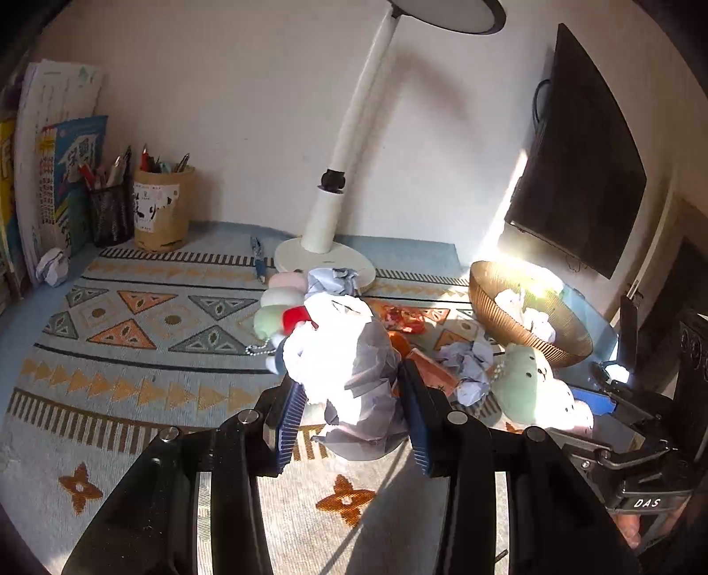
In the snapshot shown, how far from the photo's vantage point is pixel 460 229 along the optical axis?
0.58 meters

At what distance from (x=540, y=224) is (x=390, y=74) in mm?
445

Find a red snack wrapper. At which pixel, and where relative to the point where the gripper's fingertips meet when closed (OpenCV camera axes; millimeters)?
(405, 321), offset (68, -3, 203)

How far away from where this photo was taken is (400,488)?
0.17 m

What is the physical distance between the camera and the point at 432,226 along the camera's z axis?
1.824 ft

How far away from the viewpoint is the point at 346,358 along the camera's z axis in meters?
0.10

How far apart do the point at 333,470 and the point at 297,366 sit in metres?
0.13

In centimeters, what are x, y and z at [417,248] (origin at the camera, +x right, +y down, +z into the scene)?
(14.1, -9.8, 55.5)

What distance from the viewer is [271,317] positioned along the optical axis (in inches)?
10.05

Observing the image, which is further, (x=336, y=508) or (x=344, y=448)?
(x=336, y=508)

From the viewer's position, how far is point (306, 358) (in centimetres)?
10.1

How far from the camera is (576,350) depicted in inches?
13.20

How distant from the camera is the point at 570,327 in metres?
0.40

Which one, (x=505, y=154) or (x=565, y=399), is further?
(x=505, y=154)

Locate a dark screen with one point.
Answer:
(575,154)

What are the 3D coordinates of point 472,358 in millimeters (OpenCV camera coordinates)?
(122, 63, 247)

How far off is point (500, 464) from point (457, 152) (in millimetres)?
554

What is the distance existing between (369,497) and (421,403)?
0.439 ft

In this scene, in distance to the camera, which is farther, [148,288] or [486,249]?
[486,249]
